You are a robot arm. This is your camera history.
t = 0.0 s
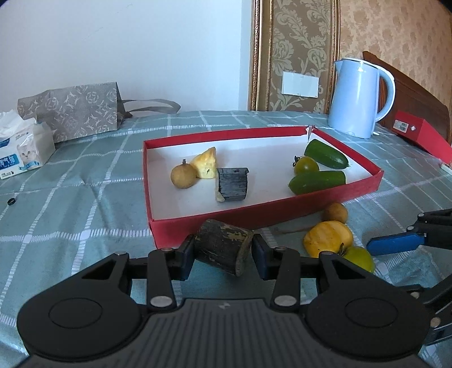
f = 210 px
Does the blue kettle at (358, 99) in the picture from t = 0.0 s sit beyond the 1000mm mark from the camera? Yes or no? No.
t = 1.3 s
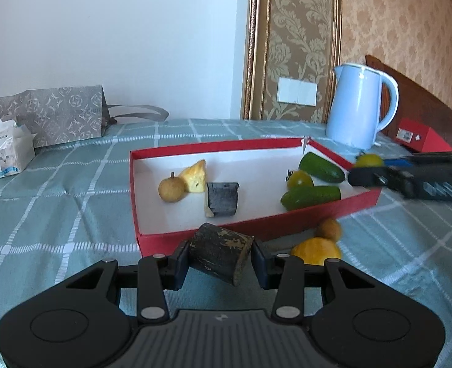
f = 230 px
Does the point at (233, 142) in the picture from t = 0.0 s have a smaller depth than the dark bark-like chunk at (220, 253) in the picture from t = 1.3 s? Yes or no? No.
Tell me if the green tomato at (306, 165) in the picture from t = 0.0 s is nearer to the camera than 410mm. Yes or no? Yes.
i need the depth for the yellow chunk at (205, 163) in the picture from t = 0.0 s About 260mm.
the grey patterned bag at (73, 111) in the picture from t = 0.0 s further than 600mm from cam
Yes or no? No.
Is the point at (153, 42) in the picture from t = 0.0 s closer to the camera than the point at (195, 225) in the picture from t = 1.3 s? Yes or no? No.
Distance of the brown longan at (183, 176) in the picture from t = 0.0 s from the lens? About 241mm.
